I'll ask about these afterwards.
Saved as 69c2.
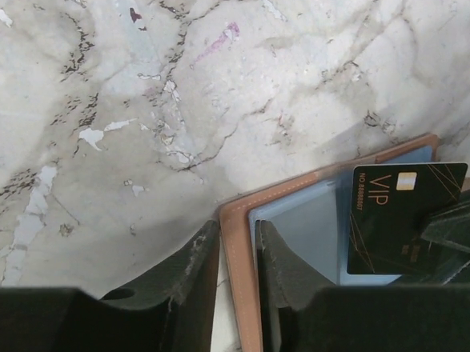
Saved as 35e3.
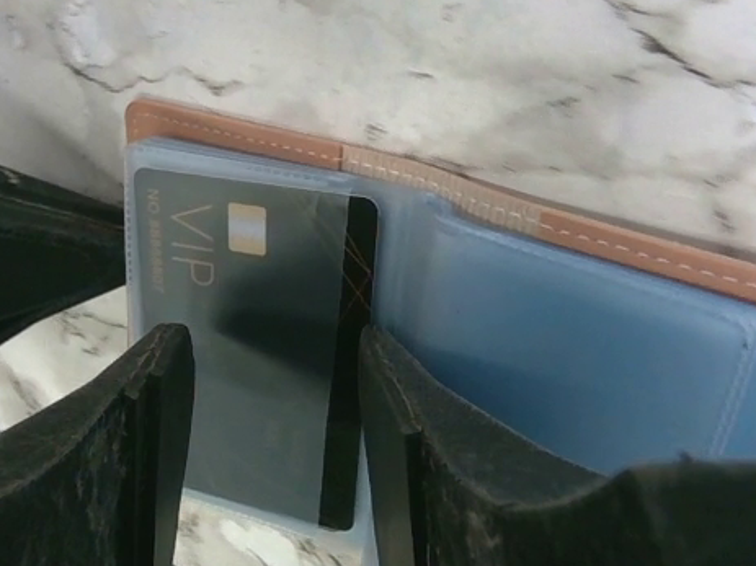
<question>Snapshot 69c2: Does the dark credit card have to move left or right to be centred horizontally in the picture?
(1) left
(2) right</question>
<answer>1</answer>
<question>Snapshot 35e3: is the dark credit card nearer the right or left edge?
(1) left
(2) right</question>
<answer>1</answer>
